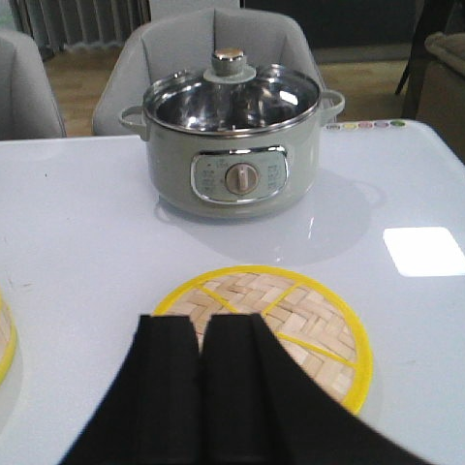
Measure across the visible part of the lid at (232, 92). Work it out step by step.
Real span: about 23.6 cm
Opposite edges: (146, 92), (319, 92)
Span in the image = 319 - 146 = 173 px
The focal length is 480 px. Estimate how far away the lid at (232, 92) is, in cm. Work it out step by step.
Depth = focal length * real span / span in the image = 480 * 23.6 / 173 = 65.5 cm
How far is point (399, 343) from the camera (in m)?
0.475
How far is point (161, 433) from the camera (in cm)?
7.5
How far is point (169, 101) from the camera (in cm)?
65.6
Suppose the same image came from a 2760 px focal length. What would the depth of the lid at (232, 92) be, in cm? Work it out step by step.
Depth = focal length * real span / span in the image = 2760 * 23.6 / 173 = 376.5 cm
